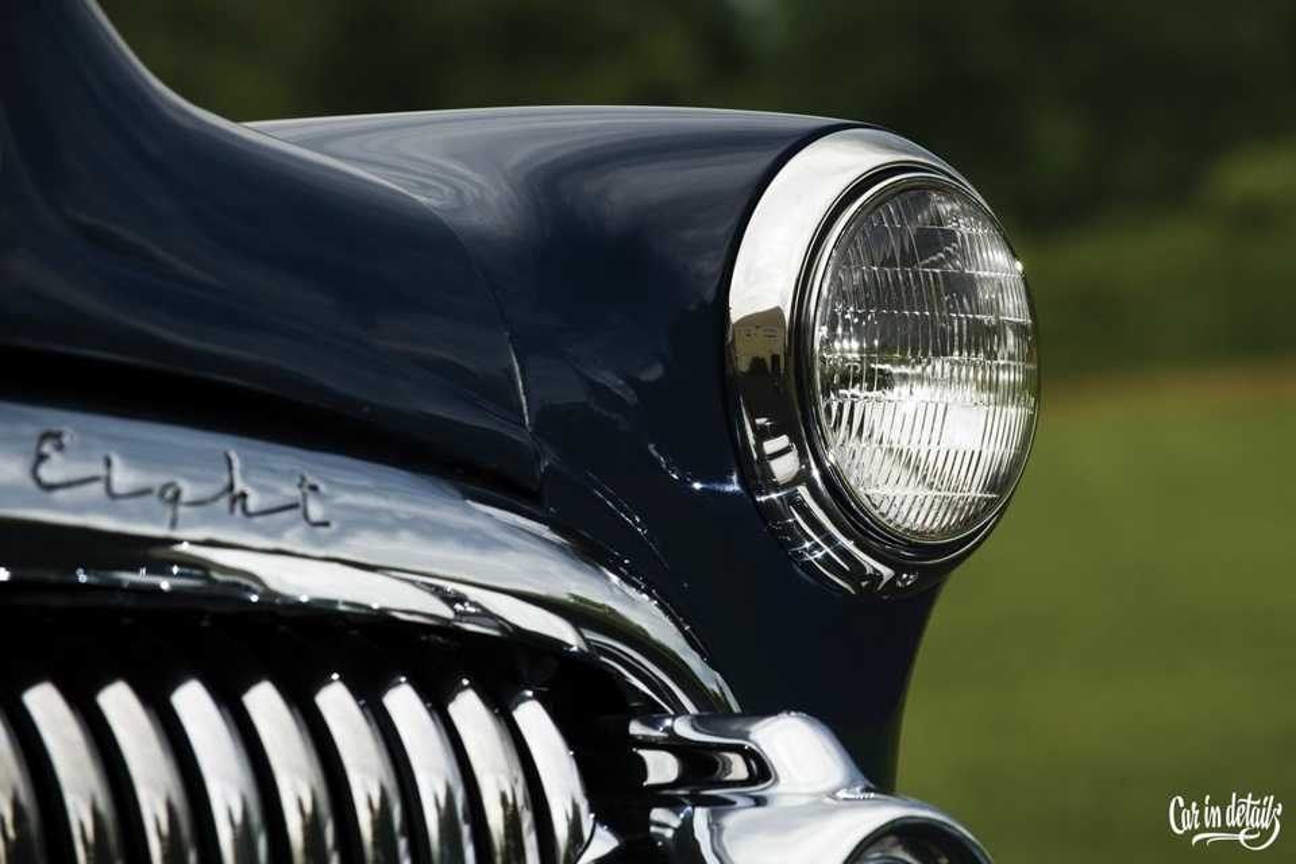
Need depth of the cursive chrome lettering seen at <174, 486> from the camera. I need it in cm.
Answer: 106.4 centimetres
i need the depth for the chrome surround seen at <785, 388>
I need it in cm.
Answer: 125.2 centimetres
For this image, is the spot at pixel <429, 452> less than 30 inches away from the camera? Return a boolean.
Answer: false
